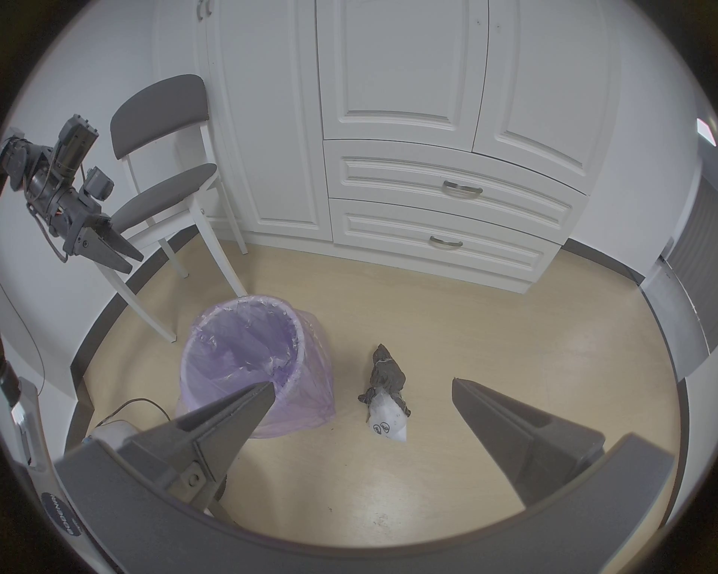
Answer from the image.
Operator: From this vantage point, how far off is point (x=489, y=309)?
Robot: 24.0 in
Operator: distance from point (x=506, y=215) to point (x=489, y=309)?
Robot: 12.9 in
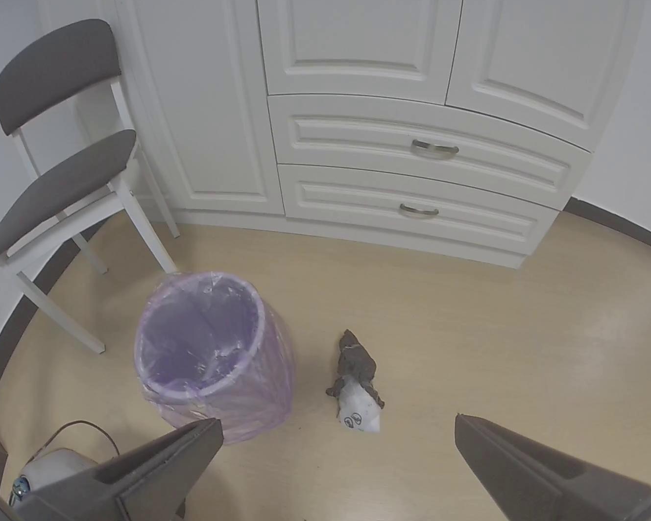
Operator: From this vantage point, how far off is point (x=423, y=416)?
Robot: 18.0 in
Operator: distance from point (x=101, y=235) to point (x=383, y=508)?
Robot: 57.7 in
